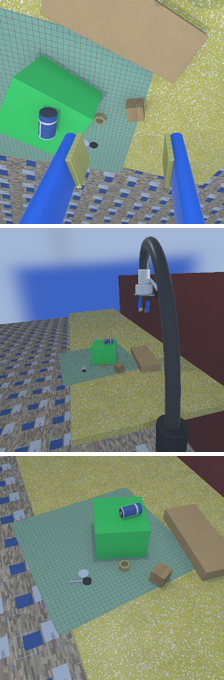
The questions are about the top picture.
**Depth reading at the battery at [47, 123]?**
Approx. 0.293 m.

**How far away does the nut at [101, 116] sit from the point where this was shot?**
Approx. 0.407 m.

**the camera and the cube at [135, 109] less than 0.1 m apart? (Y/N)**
N.

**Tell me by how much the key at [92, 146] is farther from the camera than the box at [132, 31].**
Approx. 0.219 m.

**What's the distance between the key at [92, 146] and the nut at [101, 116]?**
Approx. 0.116 m.

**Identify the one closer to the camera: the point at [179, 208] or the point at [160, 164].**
The point at [179, 208].

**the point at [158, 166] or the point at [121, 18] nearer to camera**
The point at [121, 18].

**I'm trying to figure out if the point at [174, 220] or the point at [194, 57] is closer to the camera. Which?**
The point at [194, 57].

